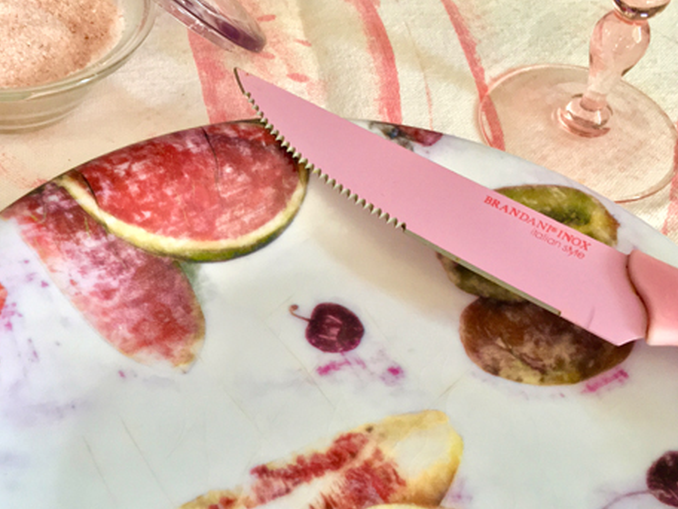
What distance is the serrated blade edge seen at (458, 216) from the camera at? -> Depth: 27.8 cm.
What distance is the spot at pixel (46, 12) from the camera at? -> Depth: 34.0 cm.
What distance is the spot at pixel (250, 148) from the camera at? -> Depth: 29.3 cm.
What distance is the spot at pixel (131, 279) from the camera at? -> Depth: 27.5 cm.
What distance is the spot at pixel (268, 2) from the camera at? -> Depth: 39.0 cm.
